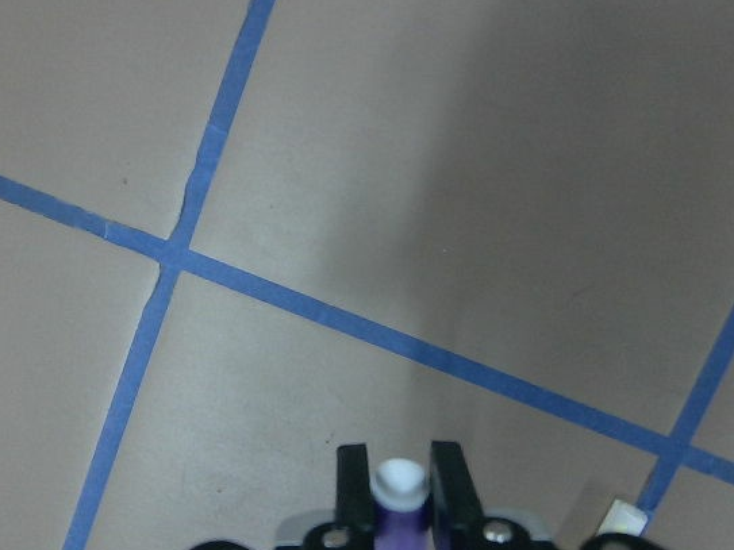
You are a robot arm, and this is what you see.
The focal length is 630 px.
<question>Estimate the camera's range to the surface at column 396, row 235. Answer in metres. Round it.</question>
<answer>0.29</answer>
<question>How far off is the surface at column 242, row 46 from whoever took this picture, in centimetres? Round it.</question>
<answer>28</answer>
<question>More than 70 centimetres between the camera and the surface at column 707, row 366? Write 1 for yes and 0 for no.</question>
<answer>0</answer>
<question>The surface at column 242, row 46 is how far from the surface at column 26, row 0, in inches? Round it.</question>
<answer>4</answer>
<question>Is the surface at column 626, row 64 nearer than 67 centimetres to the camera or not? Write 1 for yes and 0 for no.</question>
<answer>1</answer>
